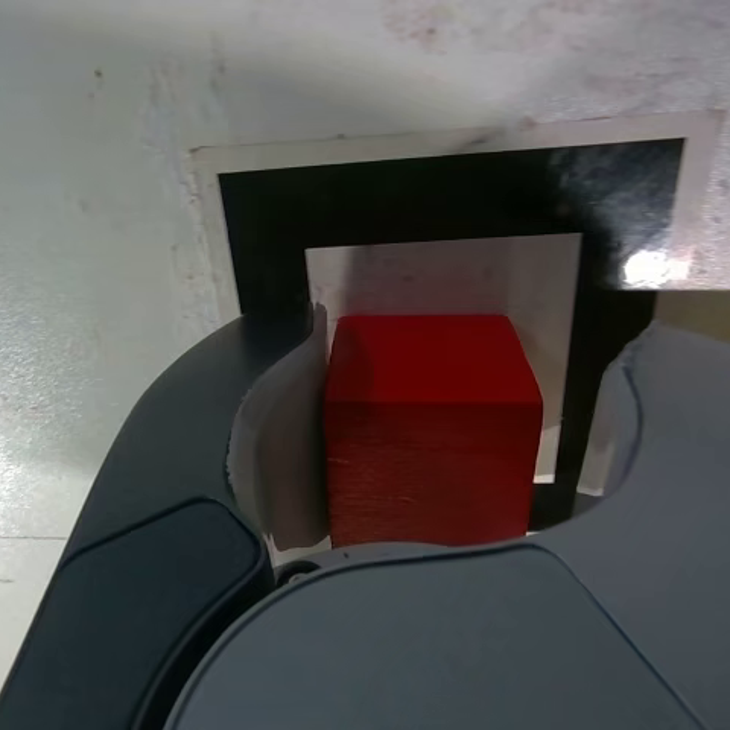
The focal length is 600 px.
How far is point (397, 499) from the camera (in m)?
0.116
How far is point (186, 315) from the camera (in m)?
0.149
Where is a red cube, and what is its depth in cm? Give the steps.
Location: (432, 414)
Opposite edges: (324, 430), (540, 430)
Size in pixels = 540 - 324 = 216 px
Real size ~ 3.9 cm
Depth = focal length * real size / size in pixels = 600 * 3.9 / 216 = 10.8 cm
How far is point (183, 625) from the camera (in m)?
0.062
